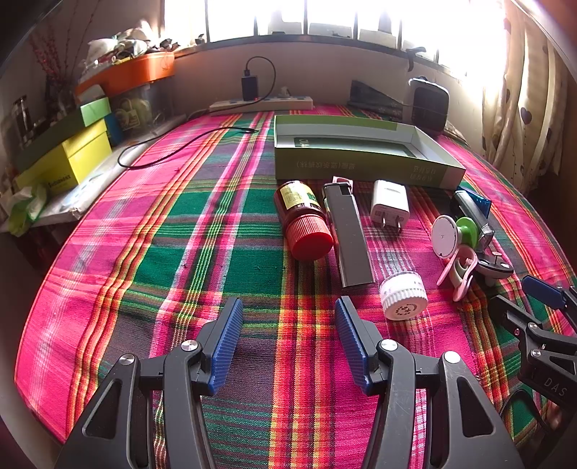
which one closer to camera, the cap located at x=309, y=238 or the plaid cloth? The cap
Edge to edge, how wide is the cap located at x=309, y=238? 2.6 cm
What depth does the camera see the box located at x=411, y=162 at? 20.1 cm
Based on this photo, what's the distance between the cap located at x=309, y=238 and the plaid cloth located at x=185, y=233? 10.7 cm
